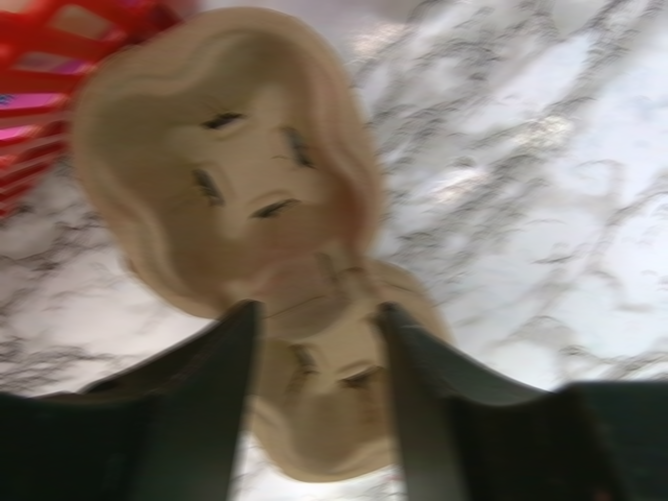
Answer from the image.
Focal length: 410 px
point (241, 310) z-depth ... 12.8 cm.
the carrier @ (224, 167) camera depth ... 18.9 cm.
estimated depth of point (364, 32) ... 19.8 cm.
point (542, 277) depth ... 25.0 cm.
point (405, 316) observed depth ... 12.1 cm.
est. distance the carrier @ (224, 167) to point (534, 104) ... 16.3 cm.
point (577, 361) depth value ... 27.5 cm.
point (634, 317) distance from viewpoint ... 26.5 cm.
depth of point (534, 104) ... 21.4 cm.
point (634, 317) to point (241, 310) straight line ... 26.4 cm.
